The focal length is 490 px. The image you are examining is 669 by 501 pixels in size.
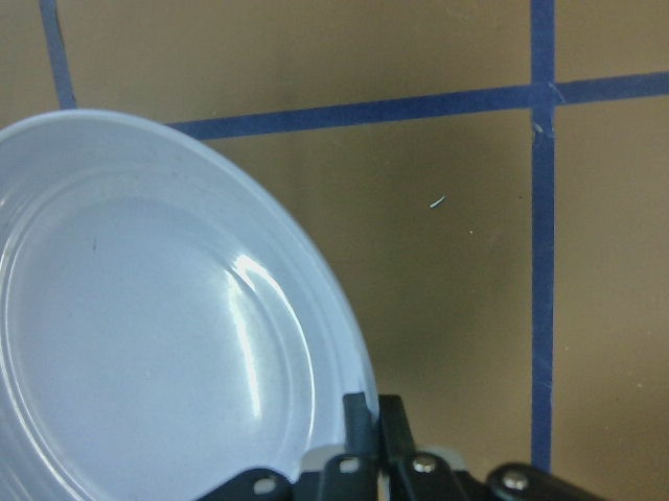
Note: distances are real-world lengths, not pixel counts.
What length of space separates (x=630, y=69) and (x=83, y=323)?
254 mm

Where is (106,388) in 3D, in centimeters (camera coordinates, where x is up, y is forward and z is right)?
(-5.7, 20.0, -9.5)

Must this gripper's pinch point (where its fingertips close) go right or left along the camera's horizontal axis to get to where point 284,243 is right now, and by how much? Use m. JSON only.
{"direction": "left", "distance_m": 0.030}

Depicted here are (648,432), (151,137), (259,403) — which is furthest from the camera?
(648,432)

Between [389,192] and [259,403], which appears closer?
[259,403]

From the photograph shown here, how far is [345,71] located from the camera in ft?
0.751

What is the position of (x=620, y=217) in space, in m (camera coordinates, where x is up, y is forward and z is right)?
(0.015, 0.222, 0.130)

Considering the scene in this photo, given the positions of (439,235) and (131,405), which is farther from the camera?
(439,235)

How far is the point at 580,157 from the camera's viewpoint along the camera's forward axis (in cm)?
21.9

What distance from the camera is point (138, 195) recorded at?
18.2 cm

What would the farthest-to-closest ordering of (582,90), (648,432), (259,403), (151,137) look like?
(648,432)
(582,90)
(259,403)
(151,137)

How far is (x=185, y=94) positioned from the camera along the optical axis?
9.64 inches

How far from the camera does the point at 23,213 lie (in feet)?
0.623

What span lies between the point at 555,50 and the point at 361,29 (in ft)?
0.283

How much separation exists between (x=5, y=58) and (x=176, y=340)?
19.1cm

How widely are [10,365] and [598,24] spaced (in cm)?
29.1

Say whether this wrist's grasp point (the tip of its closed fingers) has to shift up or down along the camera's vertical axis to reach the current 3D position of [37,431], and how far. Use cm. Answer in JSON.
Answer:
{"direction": "down", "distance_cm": 2.0}

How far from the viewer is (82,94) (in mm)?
255

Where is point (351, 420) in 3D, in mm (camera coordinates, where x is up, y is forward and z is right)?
(-49, 140, 4)

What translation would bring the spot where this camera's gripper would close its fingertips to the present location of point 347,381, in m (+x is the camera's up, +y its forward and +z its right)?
(0.012, 0.010, -0.008)

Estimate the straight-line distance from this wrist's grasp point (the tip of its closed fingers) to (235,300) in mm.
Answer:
68

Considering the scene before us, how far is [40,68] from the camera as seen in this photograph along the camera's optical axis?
10.06 inches

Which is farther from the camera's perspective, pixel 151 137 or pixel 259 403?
pixel 259 403

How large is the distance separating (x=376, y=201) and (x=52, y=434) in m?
0.178

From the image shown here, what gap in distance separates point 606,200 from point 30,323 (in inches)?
10.09

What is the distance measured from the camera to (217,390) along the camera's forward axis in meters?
0.191

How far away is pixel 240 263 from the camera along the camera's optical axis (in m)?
0.183
